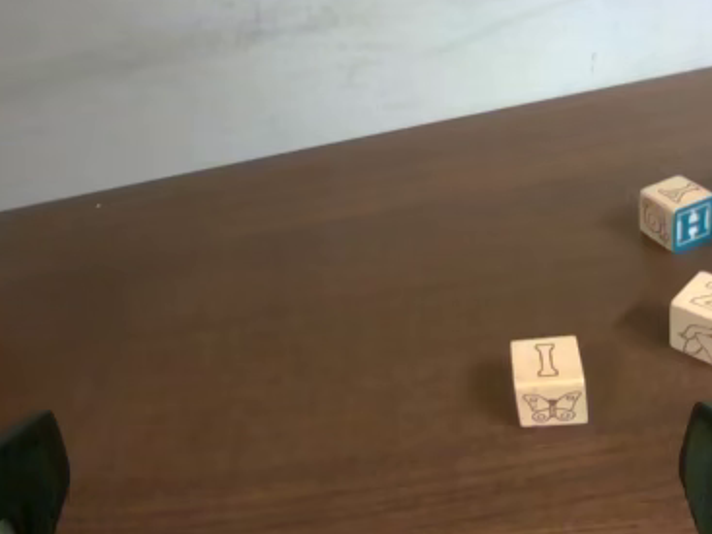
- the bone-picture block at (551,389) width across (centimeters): 2.9
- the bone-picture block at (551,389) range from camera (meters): 0.273
